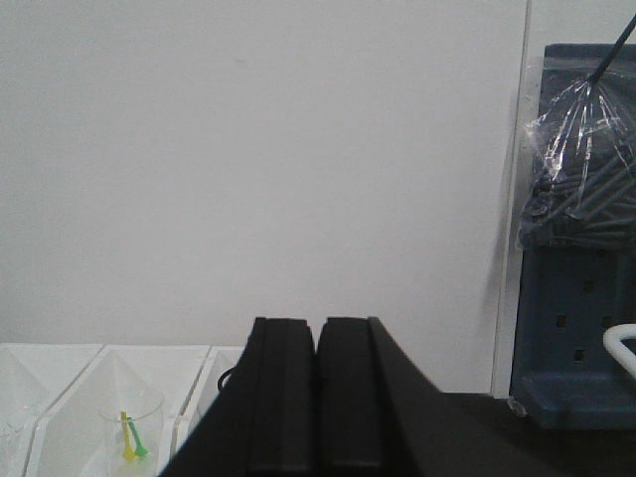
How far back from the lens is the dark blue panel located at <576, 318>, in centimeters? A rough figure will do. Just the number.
75
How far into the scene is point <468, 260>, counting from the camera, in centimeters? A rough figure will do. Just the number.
77
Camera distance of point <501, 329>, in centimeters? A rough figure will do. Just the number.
78
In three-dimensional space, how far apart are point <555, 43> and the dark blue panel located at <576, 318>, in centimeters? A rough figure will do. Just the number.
41
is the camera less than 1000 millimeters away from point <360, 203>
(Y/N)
Y.
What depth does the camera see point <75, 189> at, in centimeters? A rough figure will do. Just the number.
76
